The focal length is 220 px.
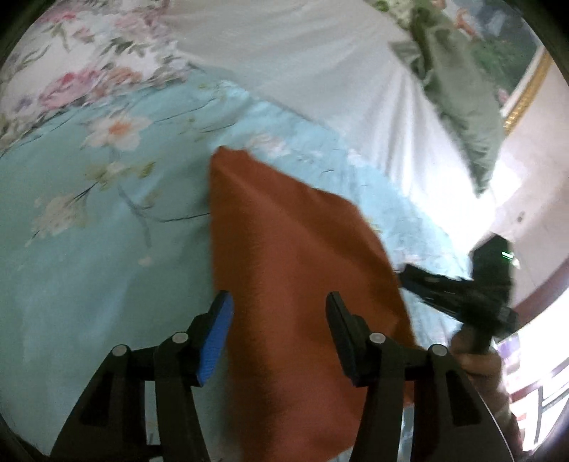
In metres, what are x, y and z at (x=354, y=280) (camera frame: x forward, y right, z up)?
(0.229, 0.081, -0.046)

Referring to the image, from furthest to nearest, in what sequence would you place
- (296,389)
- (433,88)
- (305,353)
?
(433,88)
(305,353)
(296,389)

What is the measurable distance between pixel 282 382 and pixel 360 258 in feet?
0.575

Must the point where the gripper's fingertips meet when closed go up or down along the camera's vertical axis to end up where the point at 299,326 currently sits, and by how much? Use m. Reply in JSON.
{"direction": "down", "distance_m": 0.032}

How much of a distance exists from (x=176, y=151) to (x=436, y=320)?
52.4 cm

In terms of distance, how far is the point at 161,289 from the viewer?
0.153 metres

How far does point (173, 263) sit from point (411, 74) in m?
0.581

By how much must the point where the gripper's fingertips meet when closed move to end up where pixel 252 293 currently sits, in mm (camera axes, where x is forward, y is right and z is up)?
(26, -20, -5)

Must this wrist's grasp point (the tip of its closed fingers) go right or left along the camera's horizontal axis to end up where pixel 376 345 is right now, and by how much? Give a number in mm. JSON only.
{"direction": "right", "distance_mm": 36}

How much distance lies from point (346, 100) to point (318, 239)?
0.365m

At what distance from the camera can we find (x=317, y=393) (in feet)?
0.430

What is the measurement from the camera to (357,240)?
262 millimetres

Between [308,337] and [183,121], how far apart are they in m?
0.319

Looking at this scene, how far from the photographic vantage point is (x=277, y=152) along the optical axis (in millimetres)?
341

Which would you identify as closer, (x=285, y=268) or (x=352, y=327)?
(x=352, y=327)

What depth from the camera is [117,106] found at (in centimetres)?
21.7

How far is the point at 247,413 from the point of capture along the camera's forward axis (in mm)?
112

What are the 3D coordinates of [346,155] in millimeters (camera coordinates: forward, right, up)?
(464, 153, 194)

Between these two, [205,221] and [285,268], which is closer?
[285,268]

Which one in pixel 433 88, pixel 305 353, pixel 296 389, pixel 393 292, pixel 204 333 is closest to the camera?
pixel 204 333

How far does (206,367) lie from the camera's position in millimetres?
68

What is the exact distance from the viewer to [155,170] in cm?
20.9

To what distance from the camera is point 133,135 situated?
214 millimetres

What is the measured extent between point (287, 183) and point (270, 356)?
0.201 meters

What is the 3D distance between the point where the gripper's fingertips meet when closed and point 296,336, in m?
0.046

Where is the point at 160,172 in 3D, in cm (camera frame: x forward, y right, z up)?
(21.1, -13.4, 7.5)
